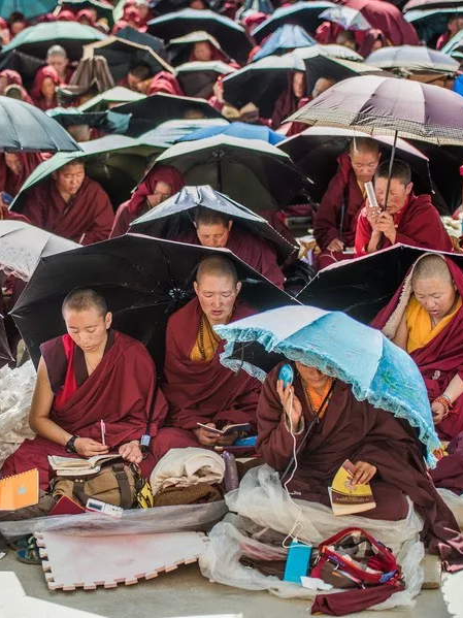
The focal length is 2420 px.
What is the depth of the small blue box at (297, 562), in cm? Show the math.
Opposite edges: (301, 542), (293, 583)
True size ~ 17.6 cm
Apparent size = sqrt((301 - 293)**2 + (583 - 542)**2) = 42 px
Depth = focal length * true size / apparent size = 2420 * 17.6 / 42 = 1014.1 cm
